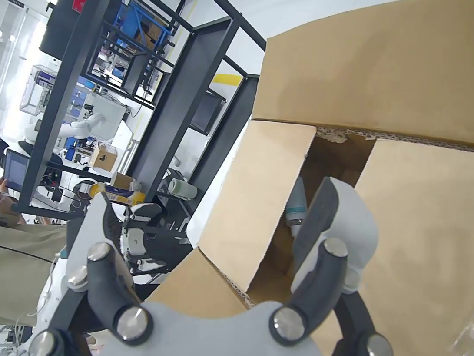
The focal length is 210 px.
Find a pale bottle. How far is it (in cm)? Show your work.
Position in the image: (298, 203)
Endpoints: (291, 234), (301, 178)
Span in pixels = √((301 - 291)² + (234 - 178)²) = 57 px
Physical span ≈ 10.2 cm
Depth = focal length · physical span / span in pixels = 210 · 10.2 / 57 = 37.6 cm
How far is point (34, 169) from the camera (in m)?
0.54
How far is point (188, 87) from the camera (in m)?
0.76
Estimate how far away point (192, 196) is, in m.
1.10
